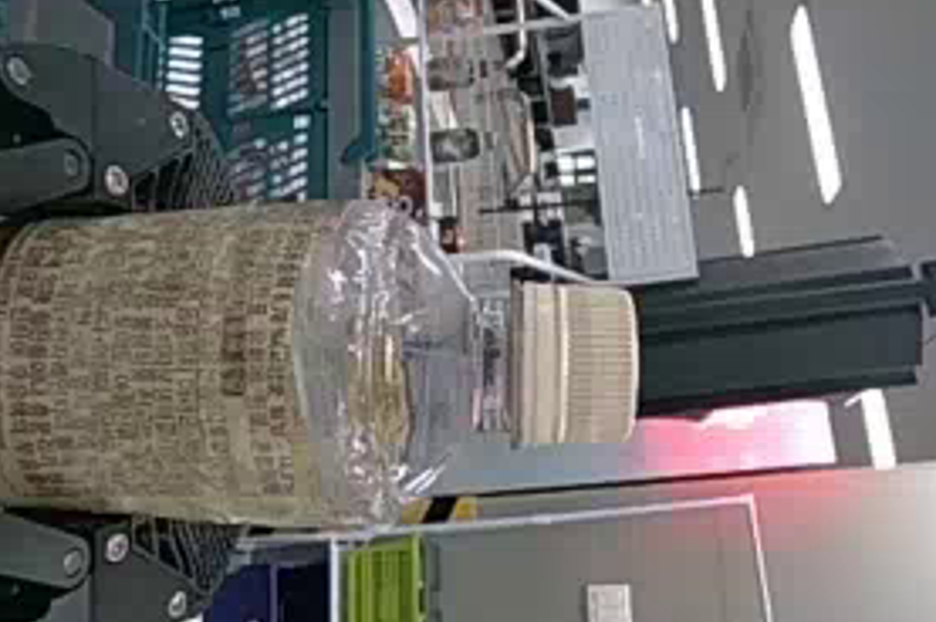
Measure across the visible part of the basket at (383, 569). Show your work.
Real size ≈ 19.9 cm
Edges: (349, 603), (424, 603)
Apparent size = 424 − 349 = 75 px
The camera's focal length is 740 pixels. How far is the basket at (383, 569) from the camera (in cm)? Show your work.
Depth = focal length × real size / apparent size = 740 × 19.9 / 75 = 196.3 cm
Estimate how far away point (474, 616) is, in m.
2.172
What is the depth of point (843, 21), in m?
4.099
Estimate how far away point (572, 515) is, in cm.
200.1
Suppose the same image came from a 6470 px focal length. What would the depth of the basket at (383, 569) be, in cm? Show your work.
Depth = focal length × real size / apparent size = 6470 × 19.9 / 75 = 1716.7 cm
